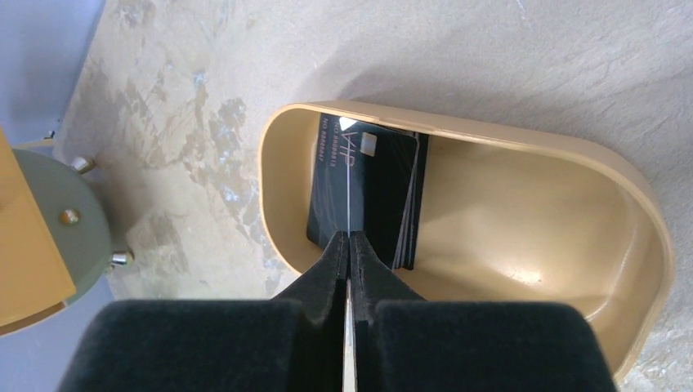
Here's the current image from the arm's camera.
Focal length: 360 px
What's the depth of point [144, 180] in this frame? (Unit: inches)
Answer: Roughly 16.8 in.
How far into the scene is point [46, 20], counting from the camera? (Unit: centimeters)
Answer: That's 39.5 cm.
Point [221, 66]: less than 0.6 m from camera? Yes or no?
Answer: Yes
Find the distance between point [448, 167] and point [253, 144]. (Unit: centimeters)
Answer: The distance is about 16.1 cm.
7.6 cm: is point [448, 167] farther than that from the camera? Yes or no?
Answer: Yes
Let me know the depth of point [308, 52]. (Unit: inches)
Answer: Its depth is about 8.6 in.
